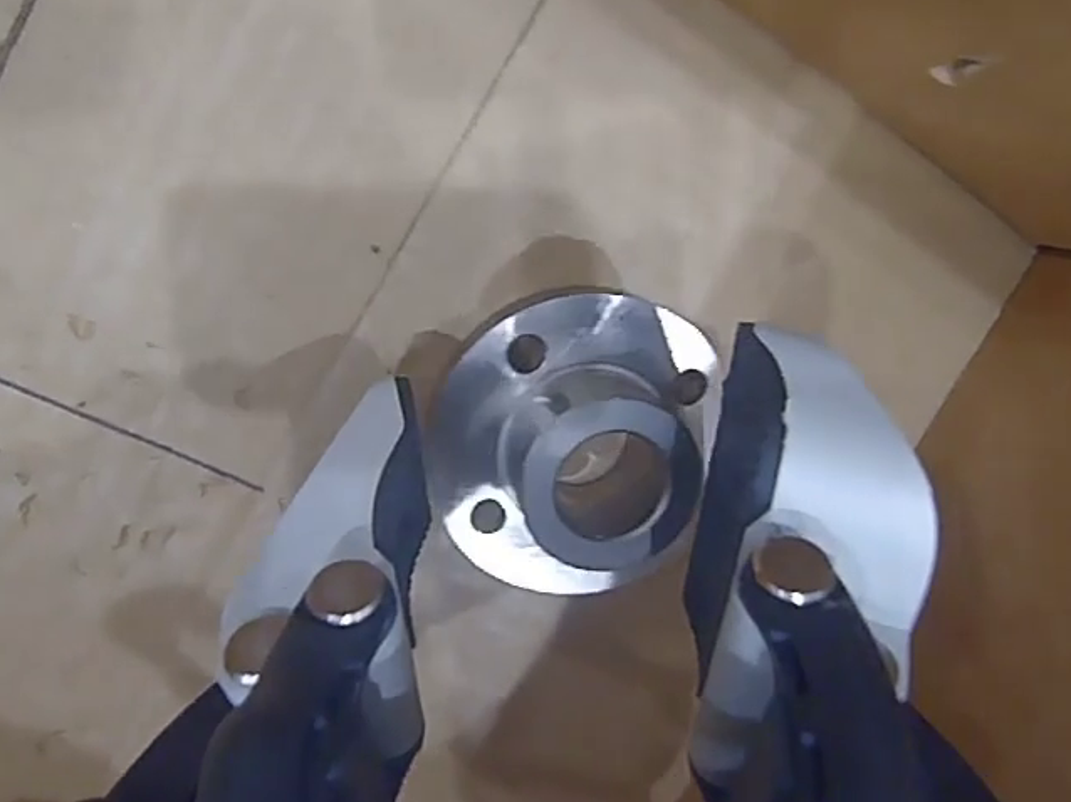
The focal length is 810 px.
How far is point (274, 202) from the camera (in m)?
0.129
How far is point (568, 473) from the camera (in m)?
0.153
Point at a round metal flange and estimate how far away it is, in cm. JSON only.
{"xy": [568, 467], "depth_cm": 15.2}
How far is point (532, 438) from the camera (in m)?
0.141
